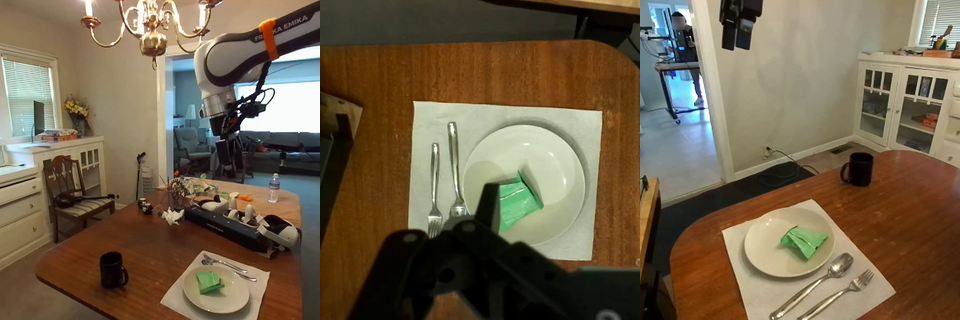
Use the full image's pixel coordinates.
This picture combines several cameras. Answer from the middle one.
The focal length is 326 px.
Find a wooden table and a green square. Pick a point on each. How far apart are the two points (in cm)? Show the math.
Wooden table: pixel (505, 71), depth ≈ 59.7 cm
Green square: pixel (520, 202), depth ≈ 57.9 cm
Offset across the image ≈ 23.9 cm
Depth offset = 59.7 - 57.9 = 1.8 cm
Total distance = √(offset across the image² + depth offset²) = √(23.9² + 1.8²) = 24.0 cm
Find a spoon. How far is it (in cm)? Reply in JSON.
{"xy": [454, 164], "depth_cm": 60.8}
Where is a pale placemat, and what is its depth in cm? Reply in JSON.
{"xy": [429, 125], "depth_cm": 61.2}
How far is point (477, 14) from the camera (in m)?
1.330
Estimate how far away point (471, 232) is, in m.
0.113
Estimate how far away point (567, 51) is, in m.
0.588
